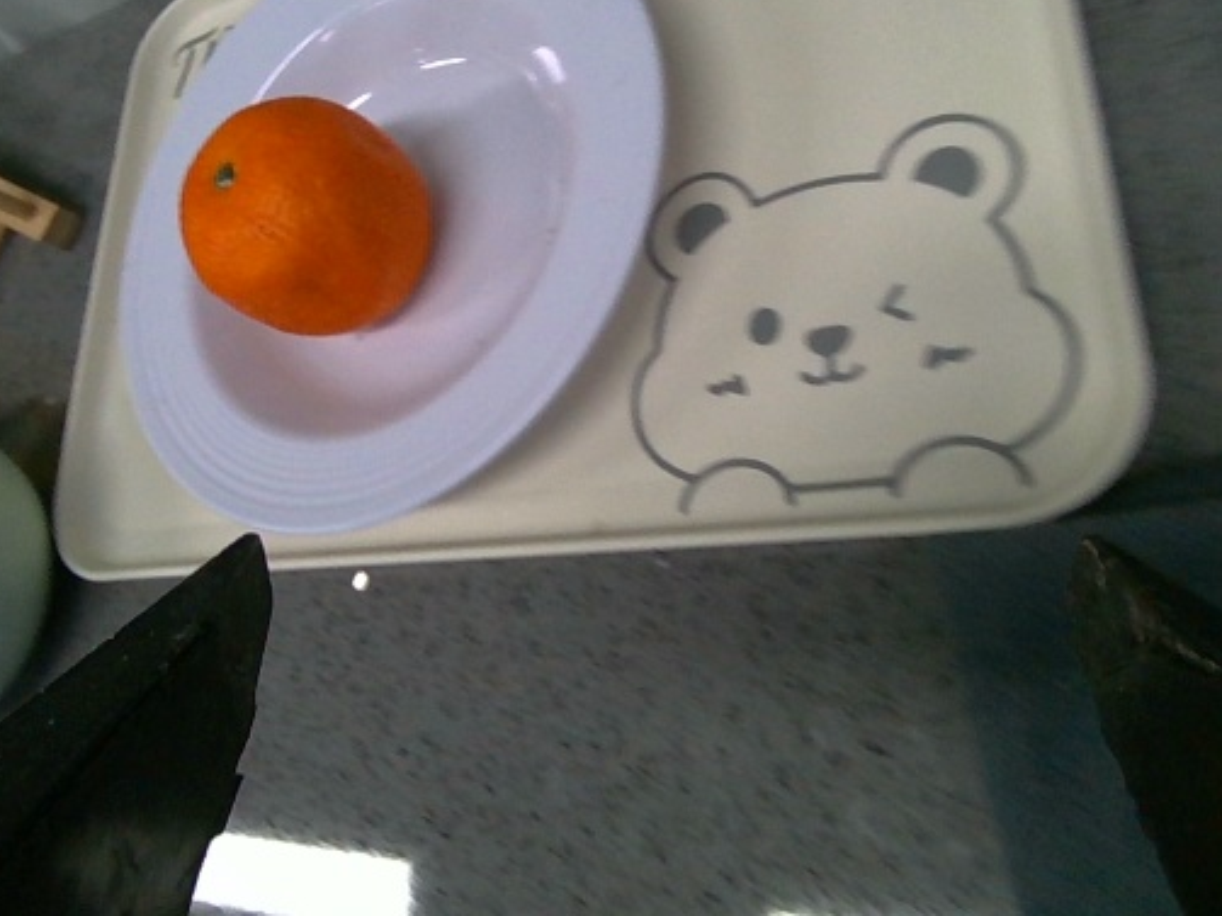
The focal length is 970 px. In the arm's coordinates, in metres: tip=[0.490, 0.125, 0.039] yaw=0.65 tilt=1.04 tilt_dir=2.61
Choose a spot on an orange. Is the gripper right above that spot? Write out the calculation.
Orange: at (307, 215)
Going straight down, the gripper lands at: (960, 663)
Error right in the image ≈ -0.152 m
Error up in the image ≈ 0.127 m
Image right, in the arm's axes = (cos(yaw), sin(yaw)) = (cos(0.65), sin(0.65)) = (0.796, 0.605)
Image up, in the arm's axes = (-sin(yaw), cos(yaw)) = (-0.605, 0.796)
Move = error right × image right + error up × image up = -0.152 × (0.796, 0.605) + 0.127 × (-0.605, 0.796) = (-0.198, 0.009) m
New position = tip + move = (0.490, 0.125) + (-0.198, 0.009) = (0.292, 0.134) m
Length of the move = √((-0.198)² + 0.009²) = 0.198 m
Lined up (within 0.02 m)? 0.198 ≥ 0.02, so no
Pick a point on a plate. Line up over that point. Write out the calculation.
Plate: at (567, 112)
Going straight down, the gripper lands at: (960, 663)
Error right in the image ≈ -0.089 m
Error up in the image ≈ 0.166 m
Image right, in the arm's axes = (cos(yaw), sin(yaw)) = (cos(0.65), sin(0.65)) = (0.796, 0.605)
Image up, in the arm's axes = (-sin(yaw), cos(yaw)) = (-0.605, 0.796)
Move = error right × image right + error up × image up = -0.089 × (0.796, 0.605) + 0.166 × (-0.605, 0.796) = (-0.171, 0.078) m
New position = tip + move = (0.490, 0.125) + (-0.171, 0.078) = (0.319, 0.203) m
Length of the move = √((-0.171)² + 0.078²) = 0.188 m
Lined up before moving (within 0.02 m)? 0.188 ≥ 0.02, so no
